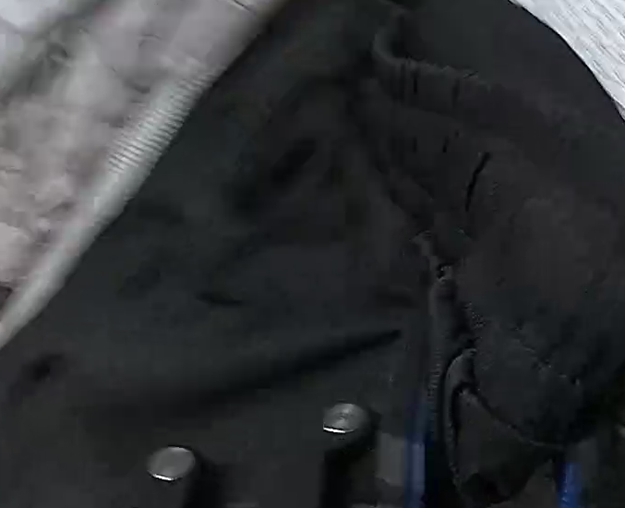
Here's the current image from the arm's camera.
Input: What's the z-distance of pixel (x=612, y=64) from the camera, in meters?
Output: Around 0.168 m.
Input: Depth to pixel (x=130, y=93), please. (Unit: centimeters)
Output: 76.9 cm, roughly.
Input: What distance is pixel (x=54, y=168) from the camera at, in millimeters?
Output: It's about 788 mm away.
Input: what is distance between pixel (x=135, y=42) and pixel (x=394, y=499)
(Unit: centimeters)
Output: Approximately 79.3 cm.
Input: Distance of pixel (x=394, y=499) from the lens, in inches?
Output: 3.0 in or so.
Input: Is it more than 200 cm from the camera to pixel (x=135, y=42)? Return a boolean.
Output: False
